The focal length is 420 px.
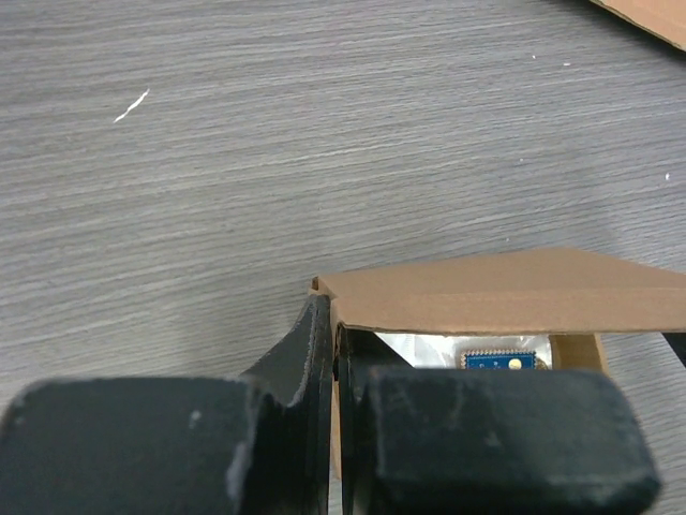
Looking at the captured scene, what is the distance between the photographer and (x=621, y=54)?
265 mm

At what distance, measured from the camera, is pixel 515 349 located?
8.14 inches

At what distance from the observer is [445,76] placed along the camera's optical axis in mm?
246

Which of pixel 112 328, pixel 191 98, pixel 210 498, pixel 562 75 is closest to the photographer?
pixel 210 498

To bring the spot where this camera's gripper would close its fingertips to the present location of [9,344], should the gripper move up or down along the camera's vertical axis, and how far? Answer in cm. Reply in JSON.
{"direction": "down", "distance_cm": 2.1}

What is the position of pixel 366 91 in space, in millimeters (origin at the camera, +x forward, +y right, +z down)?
(238, 12, -95)

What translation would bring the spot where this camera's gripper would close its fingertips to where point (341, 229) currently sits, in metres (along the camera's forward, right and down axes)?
(0.071, 0.002, -0.034)

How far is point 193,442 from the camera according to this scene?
3.1cm

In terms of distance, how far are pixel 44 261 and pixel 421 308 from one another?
7.42 inches

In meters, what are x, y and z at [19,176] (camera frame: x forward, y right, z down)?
(0.207, -0.161, -0.041)

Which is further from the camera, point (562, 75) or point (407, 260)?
point (562, 75)

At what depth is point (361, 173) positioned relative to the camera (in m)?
0.228

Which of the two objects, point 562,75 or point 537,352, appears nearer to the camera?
point 537,352

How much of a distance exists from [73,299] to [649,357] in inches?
11.70

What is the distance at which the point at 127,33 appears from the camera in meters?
0.228

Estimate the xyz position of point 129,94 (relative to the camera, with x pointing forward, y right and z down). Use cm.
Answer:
(22.2, -11.4, -8.8)

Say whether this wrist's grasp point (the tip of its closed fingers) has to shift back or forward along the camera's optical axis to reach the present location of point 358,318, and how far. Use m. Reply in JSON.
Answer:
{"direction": "back", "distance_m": 0.042}

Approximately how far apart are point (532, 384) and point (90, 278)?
21.6 centimetres

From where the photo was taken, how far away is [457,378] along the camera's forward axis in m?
0.034

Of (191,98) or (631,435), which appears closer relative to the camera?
(631,435)

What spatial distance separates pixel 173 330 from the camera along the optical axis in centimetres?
20.1

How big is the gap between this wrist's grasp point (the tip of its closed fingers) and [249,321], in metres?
0.072

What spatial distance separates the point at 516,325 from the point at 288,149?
0.166m

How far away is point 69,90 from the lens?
218 millimetres

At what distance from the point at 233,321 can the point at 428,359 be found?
0.318 feet

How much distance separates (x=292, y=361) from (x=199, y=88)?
191 mm

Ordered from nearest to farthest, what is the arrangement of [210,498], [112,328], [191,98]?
[210,498] < [112,328] < [191,98]
